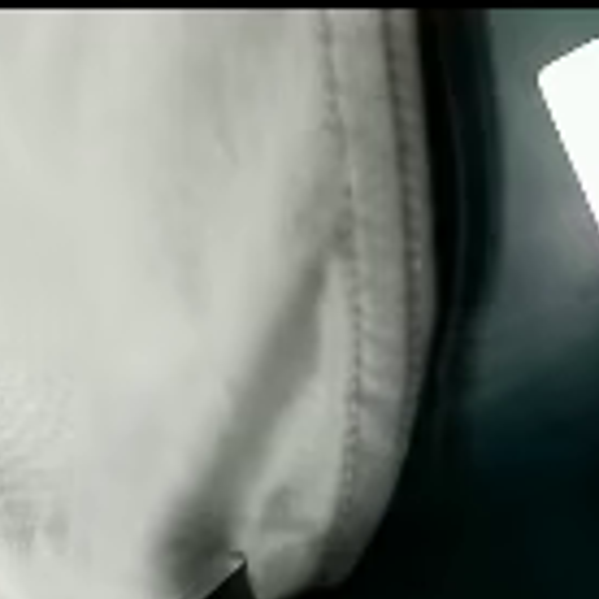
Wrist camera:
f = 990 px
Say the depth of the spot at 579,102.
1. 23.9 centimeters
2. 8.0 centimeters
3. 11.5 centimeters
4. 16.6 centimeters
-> 3.
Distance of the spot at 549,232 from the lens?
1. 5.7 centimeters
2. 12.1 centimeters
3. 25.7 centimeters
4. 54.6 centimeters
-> 2.
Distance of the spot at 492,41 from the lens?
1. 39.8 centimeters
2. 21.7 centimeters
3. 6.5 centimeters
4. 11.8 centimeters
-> 4.
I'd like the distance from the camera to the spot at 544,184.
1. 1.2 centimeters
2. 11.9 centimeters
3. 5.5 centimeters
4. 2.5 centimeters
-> 2.
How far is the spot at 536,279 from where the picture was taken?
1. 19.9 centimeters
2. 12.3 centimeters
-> 2.
